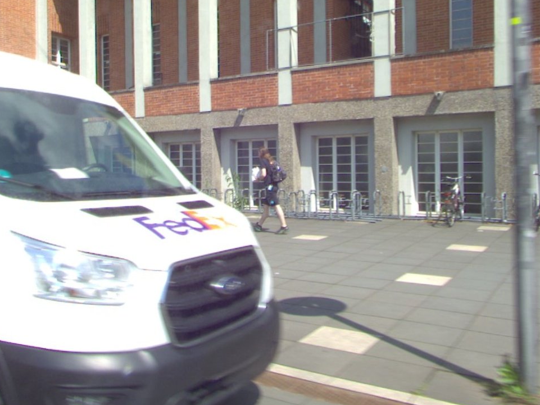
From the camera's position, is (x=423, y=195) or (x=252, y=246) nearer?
(x=252, y=246)

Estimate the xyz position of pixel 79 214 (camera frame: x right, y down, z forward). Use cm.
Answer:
(-95, 6, 268)

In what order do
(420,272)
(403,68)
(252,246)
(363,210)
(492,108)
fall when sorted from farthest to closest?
(363,210) → (403,68) → (492,108) → (420,272) → (252,246)

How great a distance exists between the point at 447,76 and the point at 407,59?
43.6 inches

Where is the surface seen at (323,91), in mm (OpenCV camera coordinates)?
(1514, -3072, 15962)

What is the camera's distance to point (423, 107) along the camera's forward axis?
1470cm

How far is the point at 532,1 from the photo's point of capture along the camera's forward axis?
12.3 ft

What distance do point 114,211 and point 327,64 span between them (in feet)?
54.6

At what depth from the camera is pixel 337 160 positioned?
55.5 feet

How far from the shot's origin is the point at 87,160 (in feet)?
15.6

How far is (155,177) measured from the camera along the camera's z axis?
4111mm

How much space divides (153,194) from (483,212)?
37.0 feet

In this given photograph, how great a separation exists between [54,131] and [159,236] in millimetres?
2423

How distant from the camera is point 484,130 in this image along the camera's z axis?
14.5 metres

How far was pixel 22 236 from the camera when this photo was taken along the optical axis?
96.6 inches

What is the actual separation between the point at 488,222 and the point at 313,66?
821 centimetres

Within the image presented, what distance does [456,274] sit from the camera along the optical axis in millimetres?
7940

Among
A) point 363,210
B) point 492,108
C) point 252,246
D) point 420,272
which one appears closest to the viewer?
point 252,246

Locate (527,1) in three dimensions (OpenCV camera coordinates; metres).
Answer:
(1.64, -1.24, 3.67)

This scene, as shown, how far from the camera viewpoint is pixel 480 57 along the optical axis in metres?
13.9

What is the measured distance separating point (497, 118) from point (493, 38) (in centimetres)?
341

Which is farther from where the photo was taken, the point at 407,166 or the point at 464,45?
the point at 464,45

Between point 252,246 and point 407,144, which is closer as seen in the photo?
point 252,246
